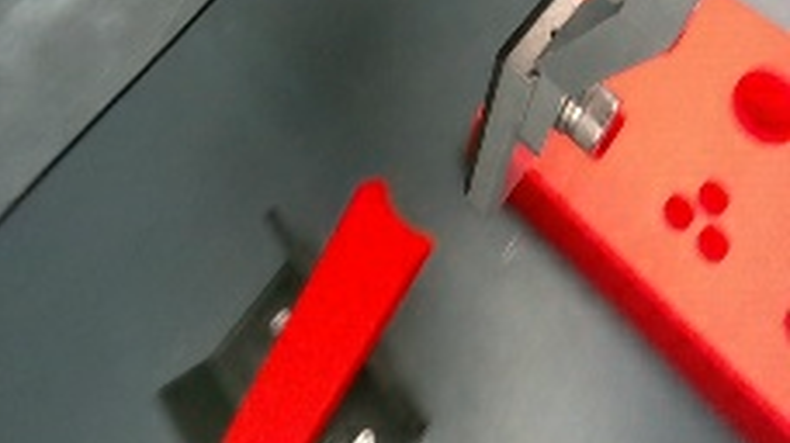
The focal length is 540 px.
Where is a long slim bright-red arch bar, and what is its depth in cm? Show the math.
Position in the image: (372, 257)
Endpoints: (285, 326), (358, 366)
Size in the image = √((358 - 285)² + (366 - 326)²) = 83 px
Physical size ≈ 4.3 cm
Distance = focal length · physical size / size in the image = 540 · 4.3 / 83 = 28.0 cm
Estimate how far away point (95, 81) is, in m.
0.41
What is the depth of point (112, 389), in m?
0.36
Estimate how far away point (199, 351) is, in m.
0.36
